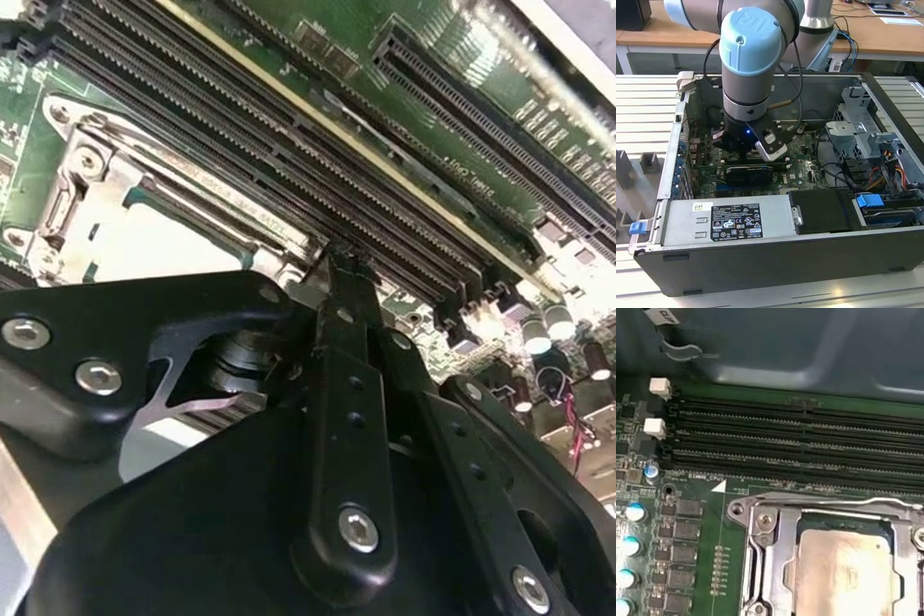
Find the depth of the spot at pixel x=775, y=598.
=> 16.7 centimeters
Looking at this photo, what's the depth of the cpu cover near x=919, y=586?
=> 17.8 centimeters
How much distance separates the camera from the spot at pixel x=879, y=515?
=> 18.8 centimeters
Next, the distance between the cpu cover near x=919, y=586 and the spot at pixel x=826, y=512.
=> 4.9 centimeters
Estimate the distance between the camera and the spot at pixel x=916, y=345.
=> 17.6 centimeters
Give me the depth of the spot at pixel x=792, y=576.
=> 17.1 centimeters
